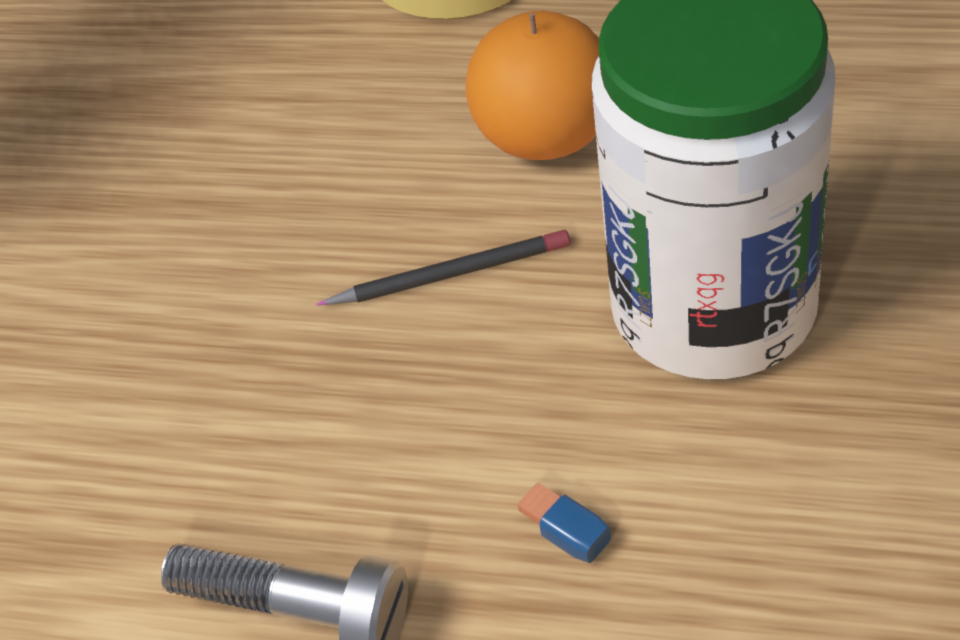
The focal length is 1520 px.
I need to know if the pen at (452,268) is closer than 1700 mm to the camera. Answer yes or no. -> yes
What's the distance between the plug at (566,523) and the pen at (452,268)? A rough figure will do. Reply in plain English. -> Taking depth into account, the plug at (566,523) and the pen at (452,268) are 150 mm apart.
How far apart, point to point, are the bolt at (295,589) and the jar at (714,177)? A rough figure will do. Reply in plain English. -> Between the bolt at (295,589) and the jar at (714,177), the distance is 216 mm.
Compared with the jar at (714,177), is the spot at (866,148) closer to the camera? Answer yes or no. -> no
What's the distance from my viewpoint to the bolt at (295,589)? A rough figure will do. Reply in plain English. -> Relative to the camera, the bolt at (295,589) sits at a depth of 565 mm.
